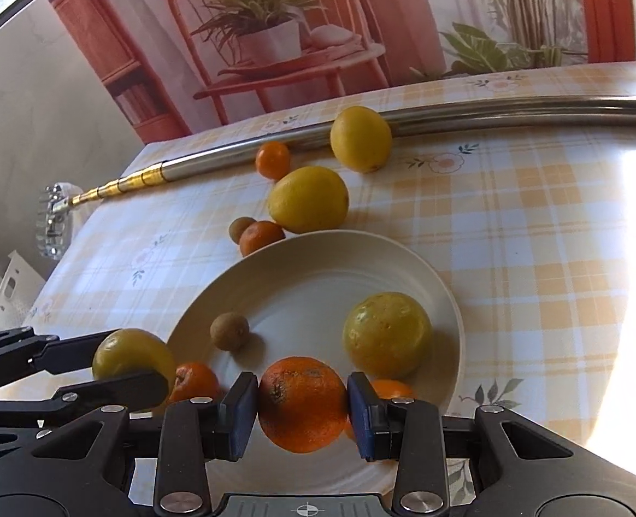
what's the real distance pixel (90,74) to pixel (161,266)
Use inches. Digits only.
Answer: 41.9
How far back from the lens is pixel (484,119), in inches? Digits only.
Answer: 13.3
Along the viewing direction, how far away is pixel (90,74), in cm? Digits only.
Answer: 106.3
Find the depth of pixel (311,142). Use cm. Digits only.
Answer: 41.3
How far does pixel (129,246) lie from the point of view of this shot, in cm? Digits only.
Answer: 44.3
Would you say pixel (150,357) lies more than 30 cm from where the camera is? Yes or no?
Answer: no
